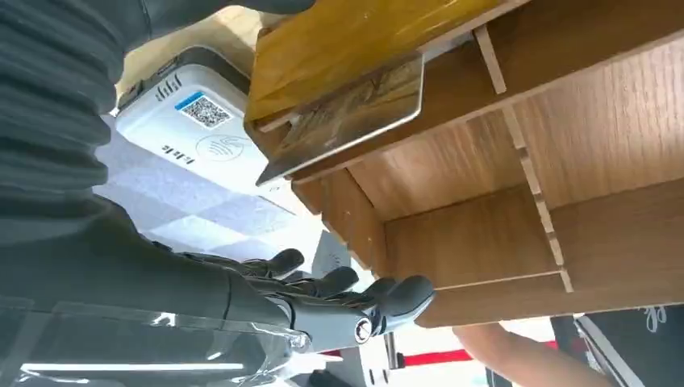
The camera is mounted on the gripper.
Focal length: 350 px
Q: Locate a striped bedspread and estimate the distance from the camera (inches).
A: Can't see any striped bedspread.
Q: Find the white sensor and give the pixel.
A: [193, 128]
